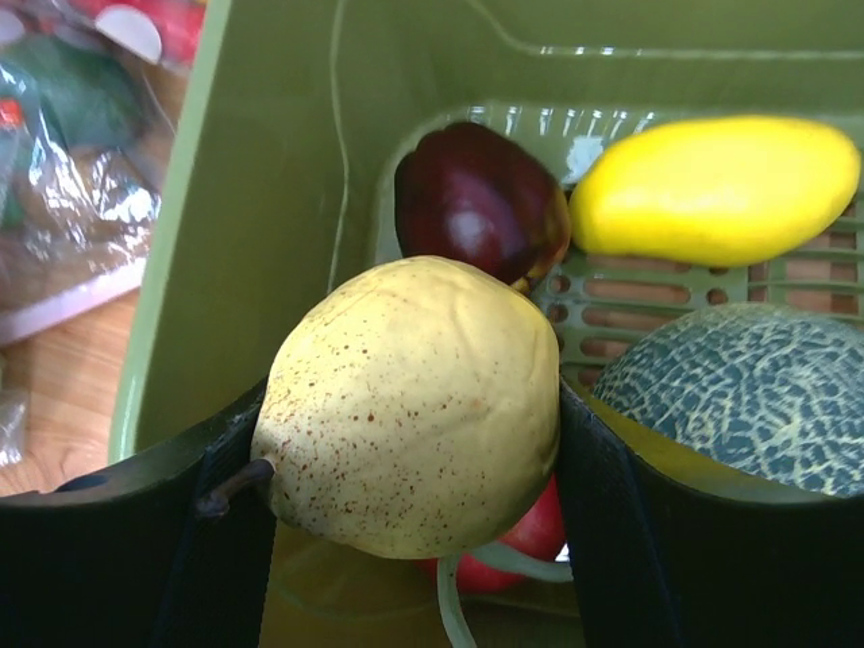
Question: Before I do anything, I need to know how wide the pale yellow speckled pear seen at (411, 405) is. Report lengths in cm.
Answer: Approximately 6.6 cm.

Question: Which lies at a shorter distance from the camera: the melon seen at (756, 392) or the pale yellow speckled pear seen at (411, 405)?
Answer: The pale yellow speckled pear.

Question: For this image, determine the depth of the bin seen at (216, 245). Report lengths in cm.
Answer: Approximately 15.3 cm.

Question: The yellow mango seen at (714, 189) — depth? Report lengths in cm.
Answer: Approximately 20.9 cm.

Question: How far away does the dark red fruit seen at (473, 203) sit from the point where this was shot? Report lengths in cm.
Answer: Approximately 20.9 cm.

